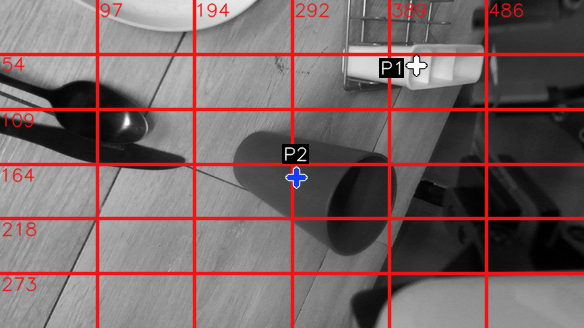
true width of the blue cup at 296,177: 7.3 cm
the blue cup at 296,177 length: 15.6 cm
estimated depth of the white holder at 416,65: 41.0 cm
